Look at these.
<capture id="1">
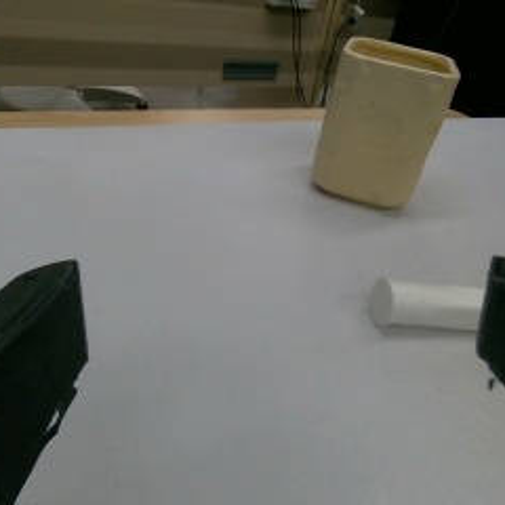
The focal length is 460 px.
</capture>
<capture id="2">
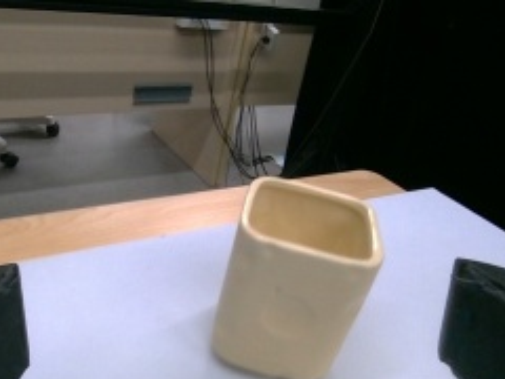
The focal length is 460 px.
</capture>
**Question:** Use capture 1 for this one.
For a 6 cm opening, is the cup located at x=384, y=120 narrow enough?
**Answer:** No.

